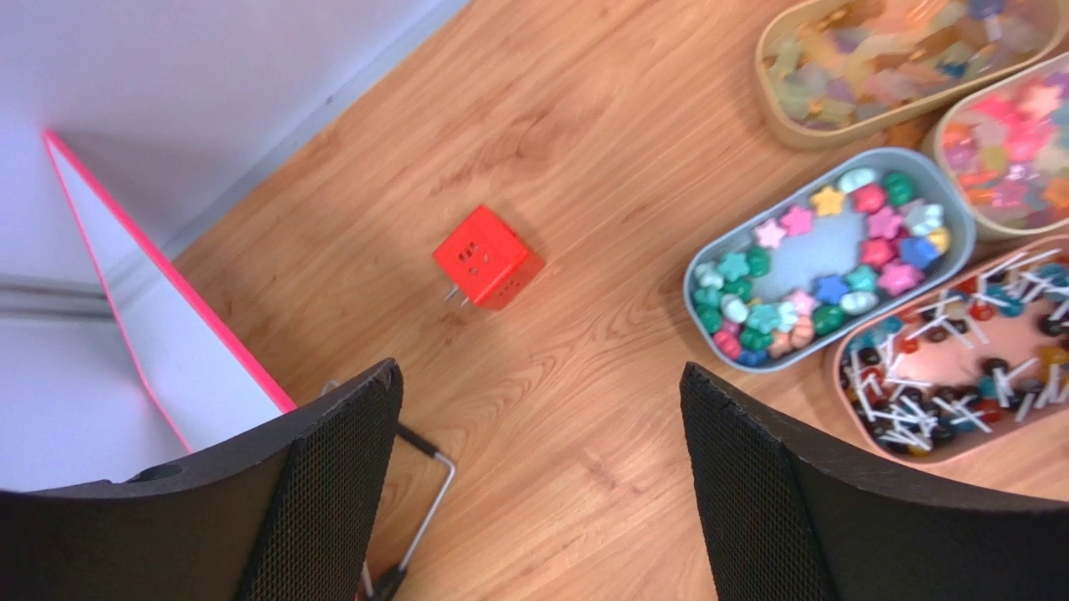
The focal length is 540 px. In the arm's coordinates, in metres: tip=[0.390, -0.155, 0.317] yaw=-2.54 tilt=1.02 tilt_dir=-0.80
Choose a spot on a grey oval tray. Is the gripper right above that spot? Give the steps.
Grey oval tray: at (822, 253)
Spot straight below the gripper: (639, 373)
Error right in the picture ≈ 0.139 m
Error up in the picture ≈ 0.094 m
Picture right, in the arm's axes = (cos(yaw), sin(yaw)) = (cos(-2.54), sin(-2.54)) = (-0.824, -0.566)
Picture up, in the arm's axes = (-sin(yaw), cos(yaw)) = (0.566, -0.824)
Move = error right × picture right + error up × picture up = 0.139 × (-0.824, -0.566) + 0.094 × (0.566, -0.824) = (-0.061, -0.156) m
Target = tip + move = (0.390, -0.155) + (-0.061, -0.156) = (0.329, -0.311) m
Distance to move = √((-0.061)² + (-0.156)²) = 0.168 m
Lined up (within 0.02 m)? 0.168 ≥ 0.02, so no
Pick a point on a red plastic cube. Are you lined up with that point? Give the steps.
Red plastic cube: at (484, 257)
Spot straight below the gripper: (639, 373)
Error right in the picture ≈ -0.113 m
Error up in the picture ≈ 0.088 m
Picture right, in the arm's axes = (cos(yaw), sin(yaw)) = (cos(-2.54), sin(-2.54)) = (-0.824, -0.566)
Picture up, in the arm's axes = (-sin(yaw), cos(yaw)) = (0.566, -0.824)
Move = error right × picture right + error up × picture up = -0.113 × (-0.824, -0.566) + 0.088 × (0.566, -0.824) = (0.143, -0.009) m
Target = tip + move = (0.390, -0.155) + (0.143, -0.009) = (0.533, -0.164) m
Distance to move = √(0.143² + (-0.009)²) = 0.143 m
Lined up (within 0.02 m)? 0.143 ≥ 0.02, so no
